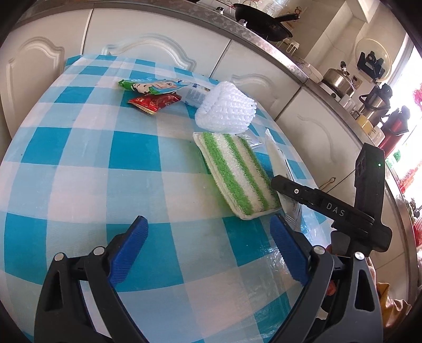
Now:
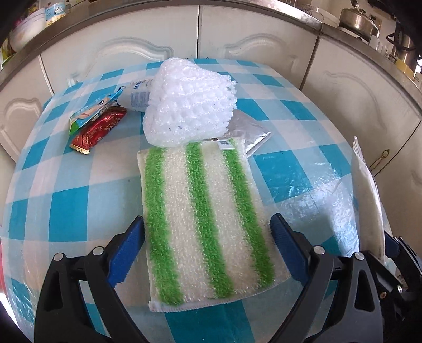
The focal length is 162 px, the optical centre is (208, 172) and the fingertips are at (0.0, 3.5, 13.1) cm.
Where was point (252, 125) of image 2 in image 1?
[252, 135]
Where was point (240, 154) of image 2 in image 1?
[251, 148]
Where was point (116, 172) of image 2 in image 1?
[180, 135]
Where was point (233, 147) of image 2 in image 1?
[247, 143]
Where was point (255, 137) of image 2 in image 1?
[255, 142]
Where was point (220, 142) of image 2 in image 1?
[240, 138]
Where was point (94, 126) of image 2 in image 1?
[161, 98]
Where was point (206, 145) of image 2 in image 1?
[234, 137]
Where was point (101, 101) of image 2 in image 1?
[168, 83]
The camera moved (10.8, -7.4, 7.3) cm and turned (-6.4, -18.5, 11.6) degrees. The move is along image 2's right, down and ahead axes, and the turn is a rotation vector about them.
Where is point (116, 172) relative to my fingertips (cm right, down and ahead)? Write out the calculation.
Same point in image 1: (180, 135)
Lens distortion: too large to triangulate
Depth: about 14.0 cm
Right of the camera: about -8.9 cm
Down from the camera: about 0.0 cm
From the fingertips = (right, down, depth) - fingertips = (-8.9, 0.0, 14.0) - (0.0, 3.5, 13.1) = (-8.9, -3.5, 0.9) cm
Between the fingers? no
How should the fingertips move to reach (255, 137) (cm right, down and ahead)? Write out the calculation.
Same point in image 1: (255, 142)
Lens distortion: small
Without the rotation = (255, 142) rotated by (6.4, 18.5, -11.6) degrees = (312, 99)
Shift in x = 312 - 255 = 57 px
Pixels from centre = 312 - 208 = 104 px
Depth = (focal length * move right - pixels from centre * move ahead) / shift = (162 * 10.8 - 104 * 7.3) / 57 = (1749.6 - 759.2) / 57 = 990.4 / 57 = 17.4 cm
Right of the camera: about 5.3 cm
Down from the camera: about -3.9 cm
From the fingertips = (right, down, depth) - fingertips = (5.3, -3.9, 17.4) - (0.0, 3.5, 13.1) = (5.3, -7.4, 4.3) cm
Between the fingers? no
